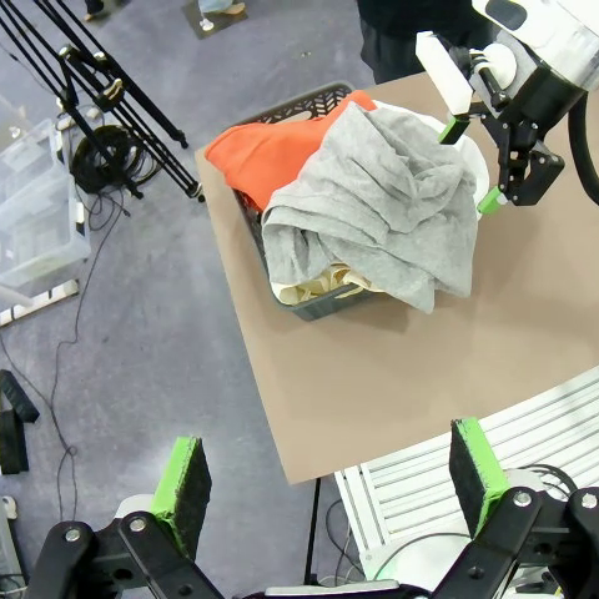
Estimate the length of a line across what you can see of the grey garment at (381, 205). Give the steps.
Real size ≈ 23.7 cm
Opposite edges: (286, 186), (475, 224)
Size in pixels = √((475 − 286)² + (224 − 186)²) = 193 px
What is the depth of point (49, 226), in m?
1.829
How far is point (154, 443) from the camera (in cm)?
155.1
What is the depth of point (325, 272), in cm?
55.0
